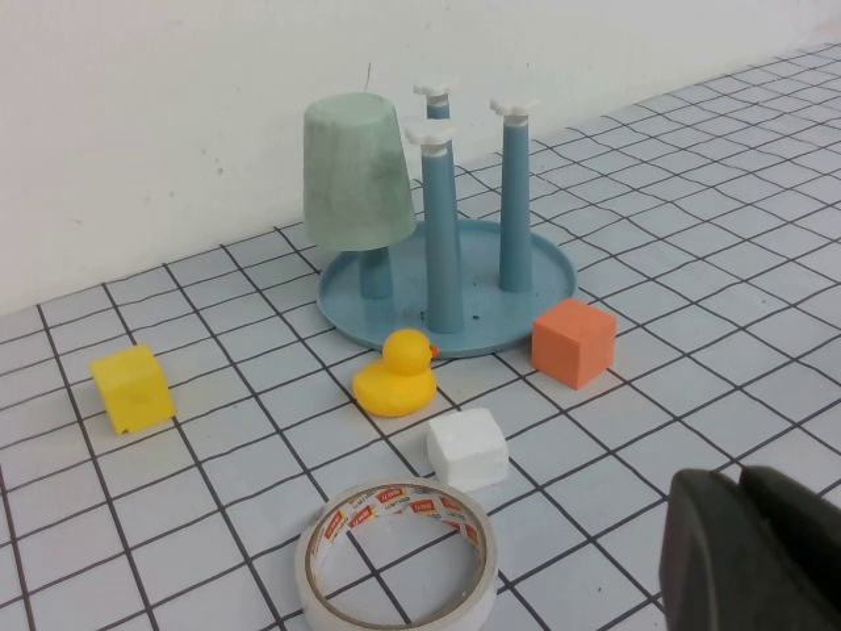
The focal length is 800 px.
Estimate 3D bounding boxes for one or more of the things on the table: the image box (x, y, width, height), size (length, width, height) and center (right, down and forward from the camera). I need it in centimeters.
1. white cube: [427, 409, 82, 83]; [3.8, 3.0, 3.1]; [2.4, 7.6, 42.9] cm

